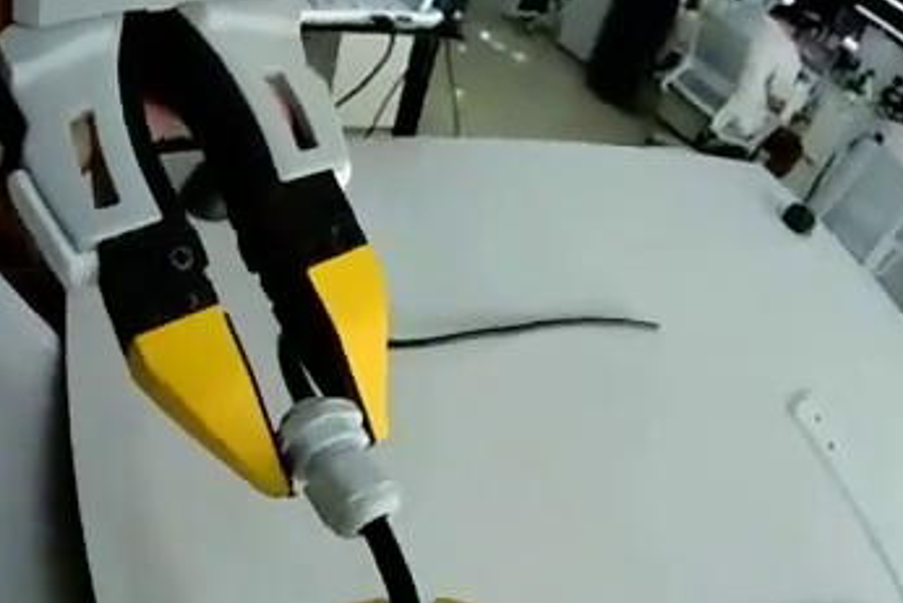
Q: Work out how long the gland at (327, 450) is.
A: approx. 31mm
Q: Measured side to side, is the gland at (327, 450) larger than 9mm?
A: yes
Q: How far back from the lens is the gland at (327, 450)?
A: approx. 118mm
